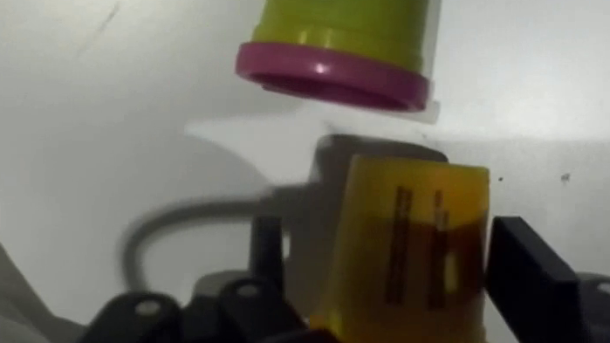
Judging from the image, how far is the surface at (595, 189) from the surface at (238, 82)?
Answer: About 11.4 centimetres, straight-line.
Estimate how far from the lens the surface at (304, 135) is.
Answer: Its depth is about 19.7 centimetres.
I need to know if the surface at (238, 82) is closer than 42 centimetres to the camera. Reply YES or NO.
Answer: YES.
